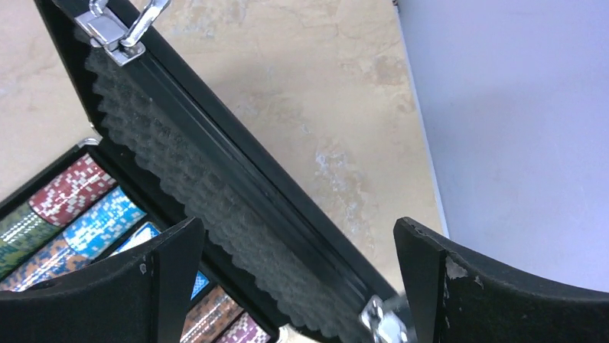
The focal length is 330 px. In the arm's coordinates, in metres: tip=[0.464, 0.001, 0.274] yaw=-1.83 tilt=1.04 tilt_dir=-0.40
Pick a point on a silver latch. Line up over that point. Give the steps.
Silver latch: pixel (114, 37)
Spot straight below the gripper: (289, 224)
Gap right in the picture ≈ -0.084 m
Gap up in the picture ≈ 0.082 m
Picture right, in the arm's axes = (cos(yaw), sin(yaw)) = (cos(-1.83), sin(-1.83)) = (-0.256, -0.967)
Picture up, in the arm's axes = (-sin(yaw), cos(yaw)) = (0.967, -0.256)
Move = gap right × picture right + gap up × picture up = -0.084 × (-0.256, -0.967) + 0.082 × (0.967, -0.256) = (0.101, 0.060) m
Goal = tip + move = (0.464, 0.001) + (0.101, 0.060) = (0.565, 0.061) m
Distance to move = √(0.101² + 0.060²) = 0.117 m
Lined up to begin with (within 0.02 m)? 0.117 ≥ 0.02, so no
